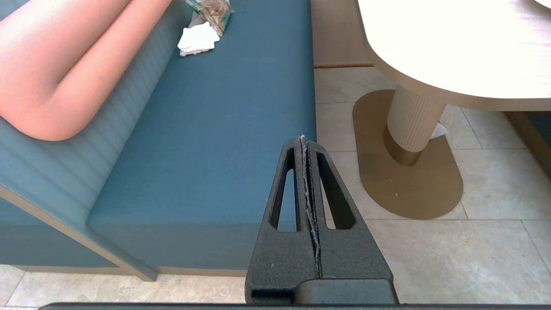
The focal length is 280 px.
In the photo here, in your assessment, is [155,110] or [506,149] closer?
[155,110]

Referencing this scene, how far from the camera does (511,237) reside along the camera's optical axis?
0.892 meters

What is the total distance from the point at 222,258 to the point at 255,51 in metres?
0.645

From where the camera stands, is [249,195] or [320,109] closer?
[249,195]

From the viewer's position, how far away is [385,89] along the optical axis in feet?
4.529

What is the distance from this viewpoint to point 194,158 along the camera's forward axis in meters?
0.655

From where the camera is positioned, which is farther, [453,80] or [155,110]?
[155,110]

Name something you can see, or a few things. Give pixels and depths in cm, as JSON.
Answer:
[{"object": "blue bench seat", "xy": [207, 142], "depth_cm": 68.1}]

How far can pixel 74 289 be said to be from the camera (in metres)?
0.922

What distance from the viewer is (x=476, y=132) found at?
1171 millimetres

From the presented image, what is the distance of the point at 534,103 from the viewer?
0.313m

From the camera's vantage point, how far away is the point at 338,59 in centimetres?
157.3

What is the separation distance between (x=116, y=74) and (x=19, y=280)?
0.878m

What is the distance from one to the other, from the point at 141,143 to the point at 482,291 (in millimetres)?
1044

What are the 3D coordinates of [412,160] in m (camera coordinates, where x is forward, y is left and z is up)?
(1.081, -0.538, -0.010)

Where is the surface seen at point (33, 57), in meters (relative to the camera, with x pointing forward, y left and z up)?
(0.453, 0.393, 0.165)

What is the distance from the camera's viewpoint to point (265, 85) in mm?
796

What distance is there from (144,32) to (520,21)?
785 mm
